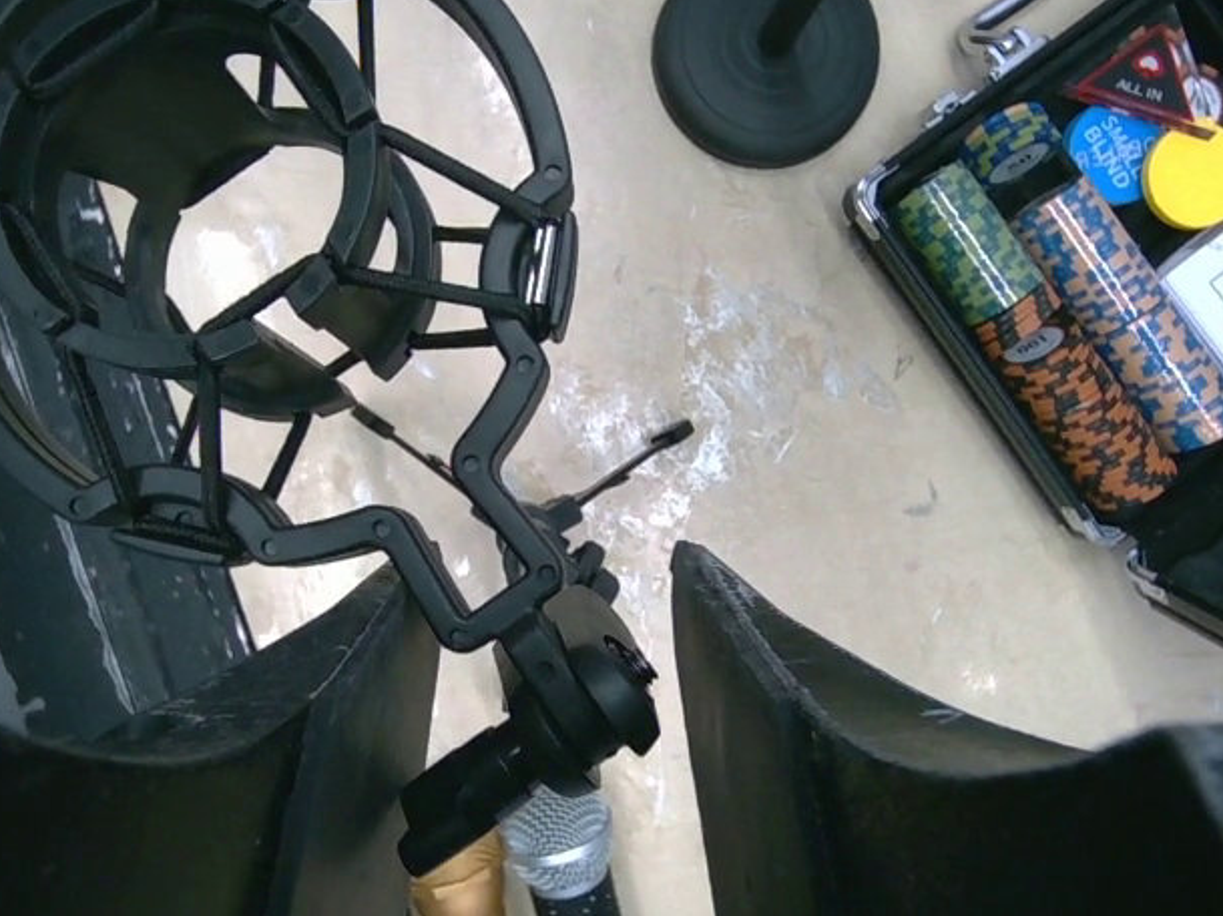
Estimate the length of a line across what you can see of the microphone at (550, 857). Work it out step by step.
True size ≈ 4.7 cm
Edges: (508, 862), (612, 852)
Size in pixels = √((612 - 508)² + (862 - 852)²) = 104 px
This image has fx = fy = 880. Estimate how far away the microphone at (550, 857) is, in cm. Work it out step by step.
Distance from the camera = focal length · true size / size in pixels = 880 · 4.7 / 104 = 39.8 cm
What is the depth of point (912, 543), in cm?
43.4
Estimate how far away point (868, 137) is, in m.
0.430
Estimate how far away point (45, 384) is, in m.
0.413
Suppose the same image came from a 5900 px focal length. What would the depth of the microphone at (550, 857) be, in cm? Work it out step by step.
Distance from the camera = focal length · true size / size in pixels = 5900 · 4.7 / 104 = 266.6 cm
